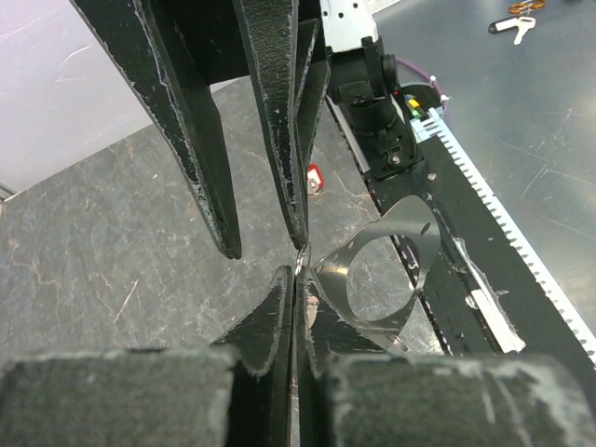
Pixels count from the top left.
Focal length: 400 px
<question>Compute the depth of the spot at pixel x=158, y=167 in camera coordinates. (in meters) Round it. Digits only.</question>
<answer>0.73</answer>
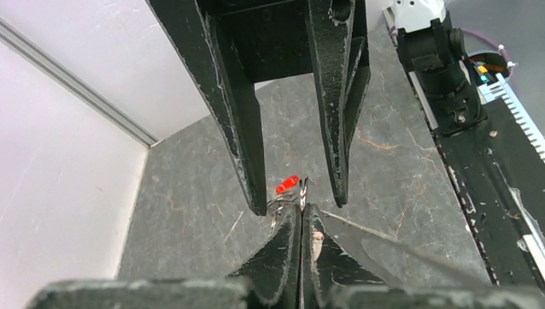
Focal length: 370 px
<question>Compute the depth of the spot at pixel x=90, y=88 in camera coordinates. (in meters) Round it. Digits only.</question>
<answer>0.98</answer>
